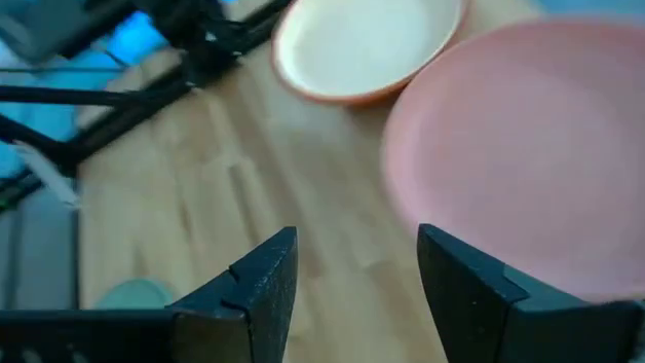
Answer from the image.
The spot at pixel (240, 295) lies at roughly 0.063 m from the camera.
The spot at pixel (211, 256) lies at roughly 0.499 m from the camera.
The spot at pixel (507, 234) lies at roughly 0.224 m from the camera.
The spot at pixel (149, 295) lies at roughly 0.507 m from the camera.
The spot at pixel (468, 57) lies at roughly 0.261 m from the camera.
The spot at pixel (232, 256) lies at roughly 0.485 m from the camera.
